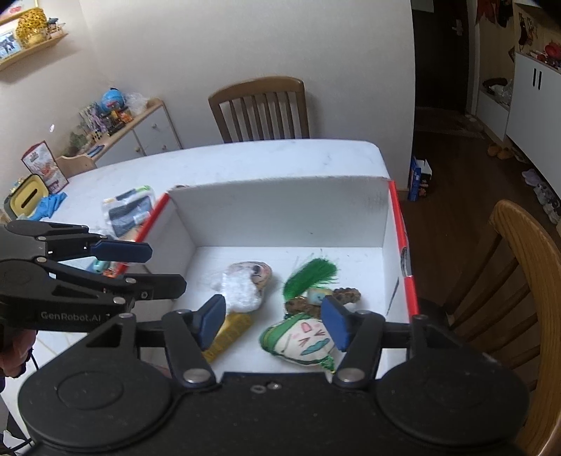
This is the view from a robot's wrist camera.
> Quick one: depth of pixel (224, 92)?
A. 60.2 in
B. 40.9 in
B.
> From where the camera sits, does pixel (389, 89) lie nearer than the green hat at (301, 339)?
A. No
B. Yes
A.
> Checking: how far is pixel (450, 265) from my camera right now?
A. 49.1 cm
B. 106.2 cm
B.
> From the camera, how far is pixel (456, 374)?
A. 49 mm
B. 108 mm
A.
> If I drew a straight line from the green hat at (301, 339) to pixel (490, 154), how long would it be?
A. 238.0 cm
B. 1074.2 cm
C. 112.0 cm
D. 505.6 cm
A.
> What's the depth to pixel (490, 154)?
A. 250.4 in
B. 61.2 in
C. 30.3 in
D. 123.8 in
B.
